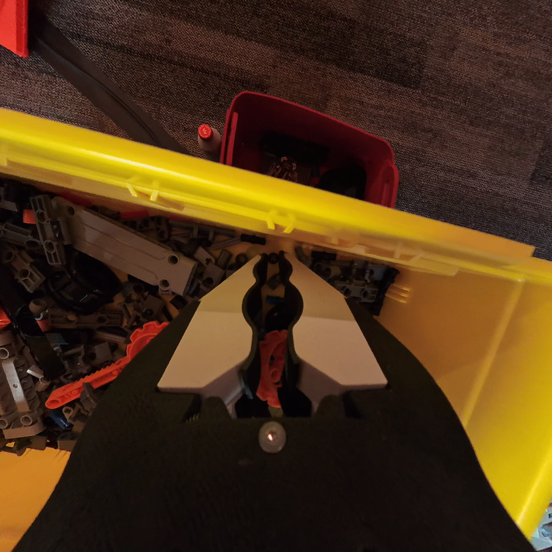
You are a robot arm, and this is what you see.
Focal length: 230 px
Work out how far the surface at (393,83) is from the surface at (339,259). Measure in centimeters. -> 96.3 centimeters
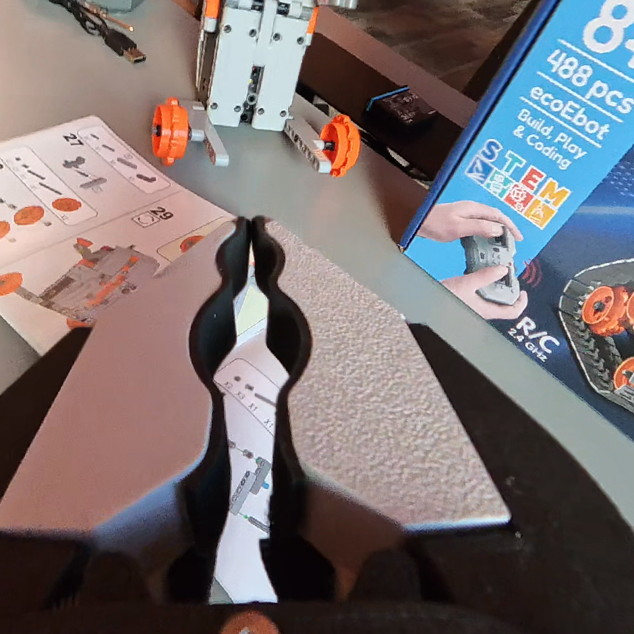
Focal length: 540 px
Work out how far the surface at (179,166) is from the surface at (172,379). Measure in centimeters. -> 26.8 centimeters
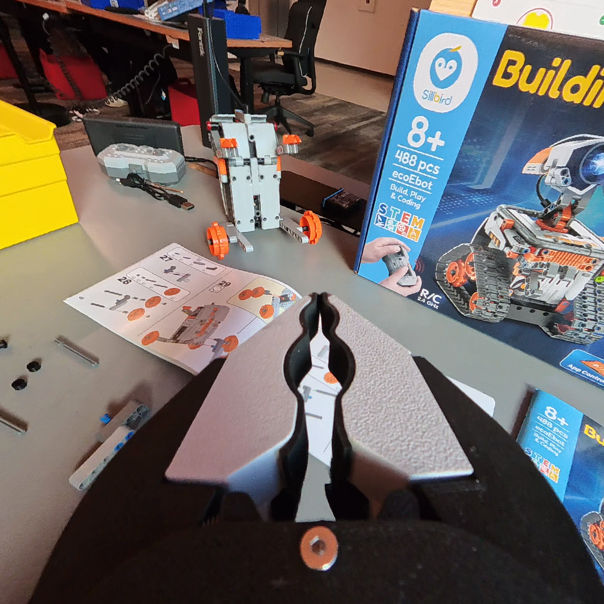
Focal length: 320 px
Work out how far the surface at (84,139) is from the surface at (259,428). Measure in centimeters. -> 312.6 centimeters
